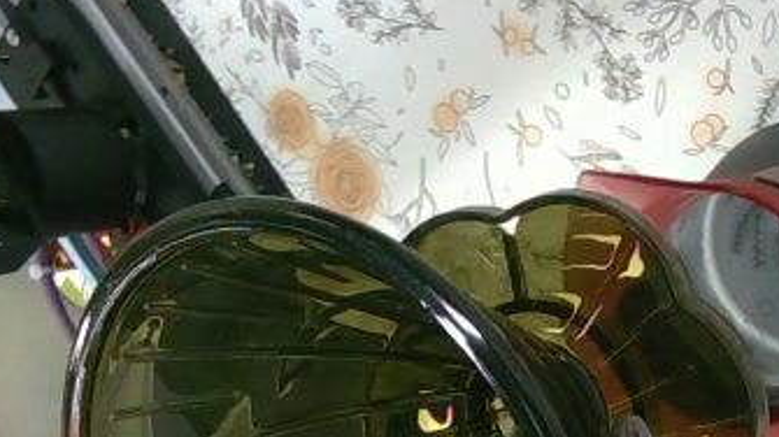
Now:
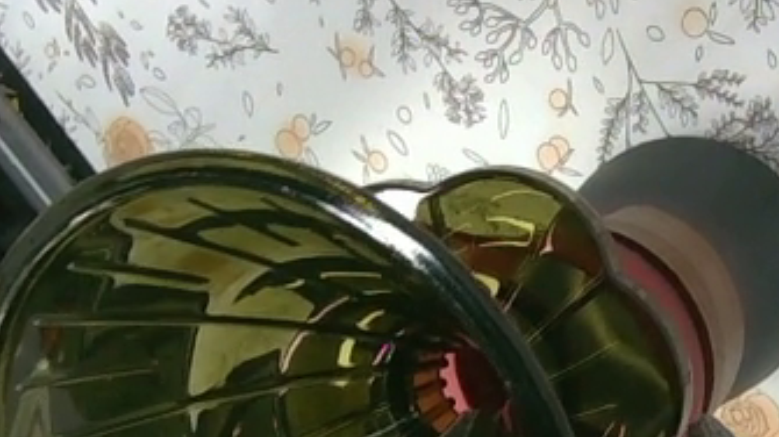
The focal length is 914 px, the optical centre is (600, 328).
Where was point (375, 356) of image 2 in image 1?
moved
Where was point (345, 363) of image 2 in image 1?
moved
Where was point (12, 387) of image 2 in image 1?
moved
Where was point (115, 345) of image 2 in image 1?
moved
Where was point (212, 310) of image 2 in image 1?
moved
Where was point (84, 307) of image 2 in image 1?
moved
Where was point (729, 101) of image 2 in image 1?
out of view
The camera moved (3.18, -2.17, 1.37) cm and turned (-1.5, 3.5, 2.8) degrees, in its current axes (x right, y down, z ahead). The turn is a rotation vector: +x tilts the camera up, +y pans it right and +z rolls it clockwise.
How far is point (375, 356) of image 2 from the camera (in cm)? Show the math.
In image 1: it moved, so can't triangulate
Depth ≈ 18.9 cm
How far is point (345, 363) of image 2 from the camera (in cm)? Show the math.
In image 1: it moved, so can't triangulate
Depth ≈ 18.6 cm
